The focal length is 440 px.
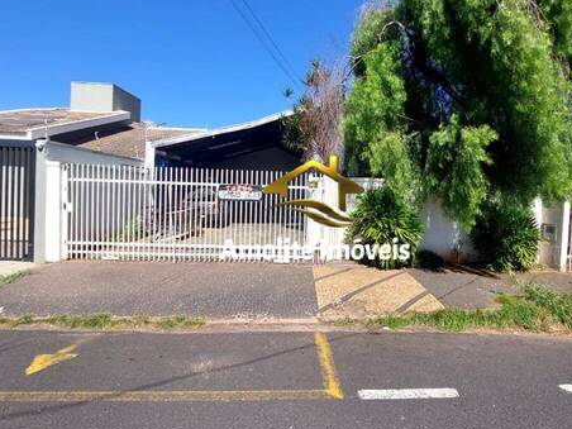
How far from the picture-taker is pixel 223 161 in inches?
935

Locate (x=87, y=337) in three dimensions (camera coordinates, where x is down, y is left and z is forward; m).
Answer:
(1.41, 2.27, 5.28)

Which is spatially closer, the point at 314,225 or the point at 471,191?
the point at 471,191

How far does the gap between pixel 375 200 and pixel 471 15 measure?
148 inches

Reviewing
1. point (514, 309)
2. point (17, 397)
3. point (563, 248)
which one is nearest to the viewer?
point (17, 397)

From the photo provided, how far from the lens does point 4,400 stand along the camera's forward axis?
3.69 meters

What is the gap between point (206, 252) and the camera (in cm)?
913

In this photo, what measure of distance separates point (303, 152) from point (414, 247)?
614cm

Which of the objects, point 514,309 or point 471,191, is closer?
point 514,309

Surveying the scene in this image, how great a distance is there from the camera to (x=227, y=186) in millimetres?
9162

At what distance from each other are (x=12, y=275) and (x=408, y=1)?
815cm

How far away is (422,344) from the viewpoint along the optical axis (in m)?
4.97

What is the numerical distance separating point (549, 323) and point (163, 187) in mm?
7325

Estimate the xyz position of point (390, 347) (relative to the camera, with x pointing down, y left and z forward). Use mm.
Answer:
(1477, -1169, 4888)

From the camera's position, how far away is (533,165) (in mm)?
6952

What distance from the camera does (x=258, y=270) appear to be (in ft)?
27.6

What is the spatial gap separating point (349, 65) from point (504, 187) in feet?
12.3

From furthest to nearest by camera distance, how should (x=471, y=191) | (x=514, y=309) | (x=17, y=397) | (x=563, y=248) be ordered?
(x=563, y=248) → (x=471, y=191) → (x=514, y=309) → (x=17, y=397)

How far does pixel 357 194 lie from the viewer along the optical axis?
9.23 meters

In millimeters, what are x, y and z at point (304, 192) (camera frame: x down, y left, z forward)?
(-449, -393, 9094)

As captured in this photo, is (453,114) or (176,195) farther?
(176,195)

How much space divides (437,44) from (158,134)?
47.6 feet

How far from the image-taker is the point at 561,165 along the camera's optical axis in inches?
263
